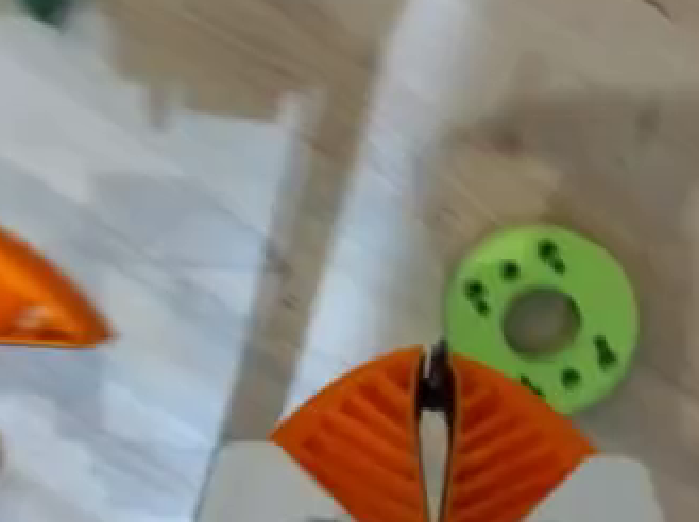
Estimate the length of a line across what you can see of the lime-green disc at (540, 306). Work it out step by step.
Real span ≈ 9.0 cm
Endpoints: (461, 261), (629, 357)
Span in the image = √((629 − 461)² + (357 − 261)²) = 193 px
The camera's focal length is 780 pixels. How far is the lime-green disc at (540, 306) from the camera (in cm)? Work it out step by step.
Depth = focal length × real span ÷ span in the image = 780 × 9.0 ÷ 193 = 36.4 cm
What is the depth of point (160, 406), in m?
0.413
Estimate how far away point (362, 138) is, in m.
0.363
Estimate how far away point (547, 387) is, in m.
0.371
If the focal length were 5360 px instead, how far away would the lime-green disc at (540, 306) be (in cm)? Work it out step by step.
Depth = focal length × real span ÷ span in the image = 5360 × 9.0 ÷ 193 = 249.9 cm
